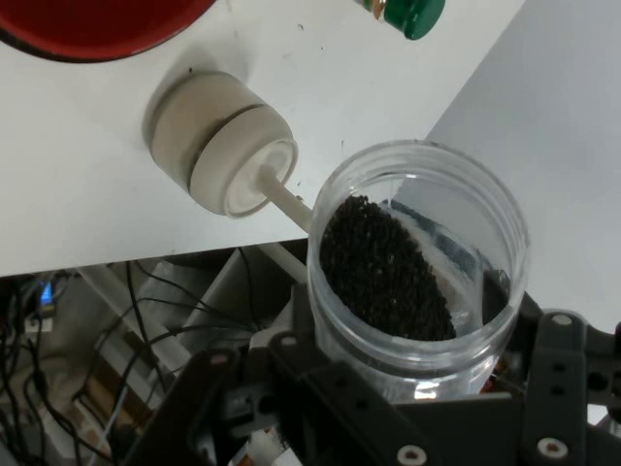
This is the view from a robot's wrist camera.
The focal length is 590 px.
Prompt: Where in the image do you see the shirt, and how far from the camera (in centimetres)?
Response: The camera can't see the shirt from here.

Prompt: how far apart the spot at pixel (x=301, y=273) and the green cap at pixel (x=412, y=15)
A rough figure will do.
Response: Looks like 100 cm.

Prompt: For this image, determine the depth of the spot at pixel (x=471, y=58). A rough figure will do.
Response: 80 cm or so.

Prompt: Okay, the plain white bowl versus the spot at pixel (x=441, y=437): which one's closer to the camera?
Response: I can't spot any plain white bowl.

